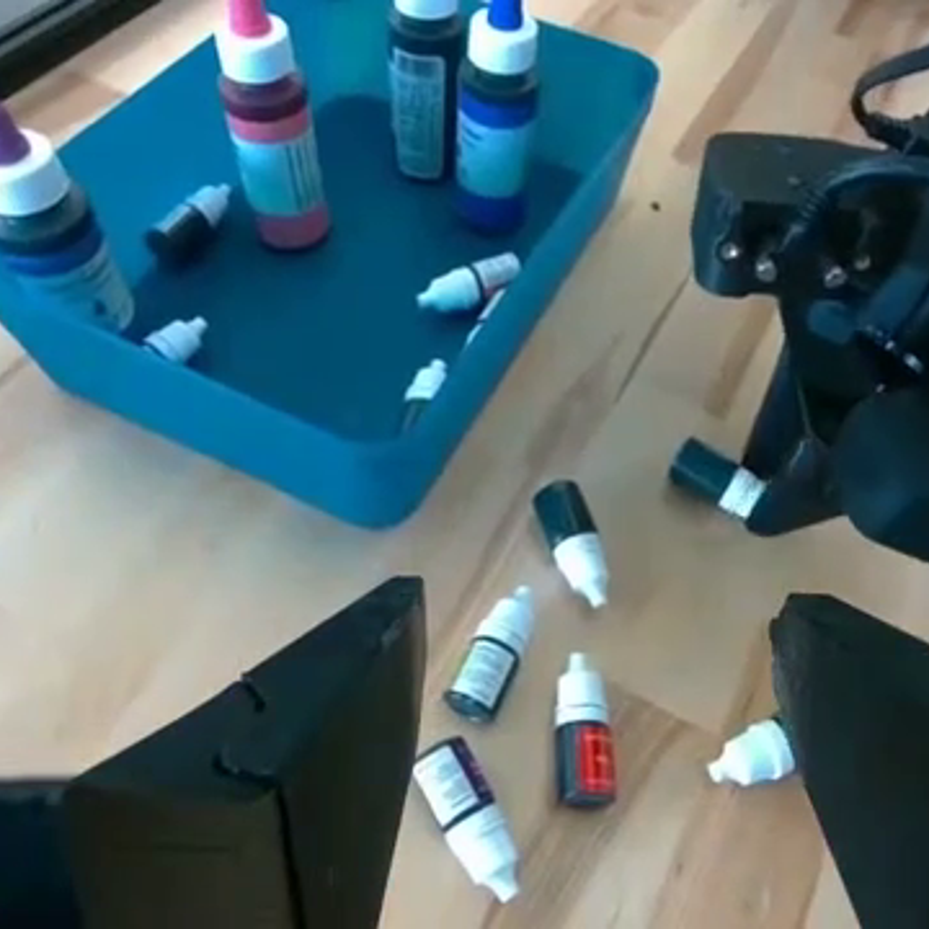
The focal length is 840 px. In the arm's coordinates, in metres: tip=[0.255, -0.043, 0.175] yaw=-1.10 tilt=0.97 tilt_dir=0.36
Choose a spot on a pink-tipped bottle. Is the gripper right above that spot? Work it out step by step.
Pink-tipped bottle: pixel (261, 86)
Spot straight below the gripper: (473, 865)
Error right in the image ~ -0.105 m
Error up in the image ~ 0.274 m
Image right, in the arm's axes = (cos(yaw), sin(yaw)) = (cos(-1.10), sin(-1.10)) = (0.454, -0.891)
Image up, in the arm's axes = (-sin(yaw), cos(yaw)) = (0.891, 0.454)
Move = error right * image right + error up * image up = -0.105 * (0.454, -0.891) + 0.274 * (0.891, 0.454) = (0.196, 0.218) m
Goal = tip + move = (0.255, -0.043) + (0.196, 0.218) = (0.451, 0.175) m
Length of the move = sqrt(0.196**2 + 0.218**2) = 0.293 m
Lined up (within 0.02 m)? 0.293 >= 0.02, so no
